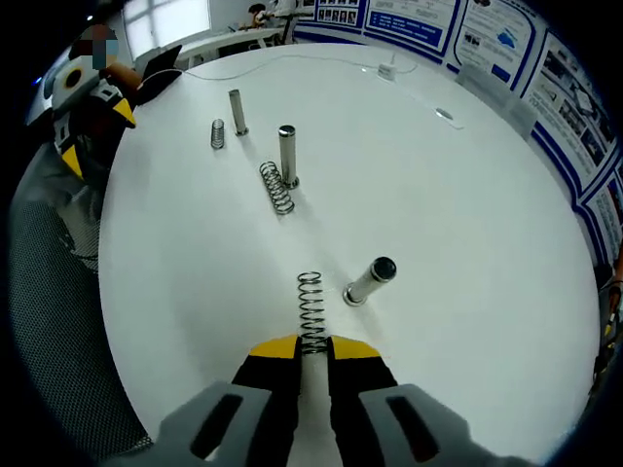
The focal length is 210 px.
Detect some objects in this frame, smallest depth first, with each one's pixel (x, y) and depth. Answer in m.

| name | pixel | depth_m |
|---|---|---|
| silver metal pin | [382, 270] | 0.084 |
| silver metal pin | [286, 133] | 0.125 |
| silver metal pin | [241, 128] | 0.204 |

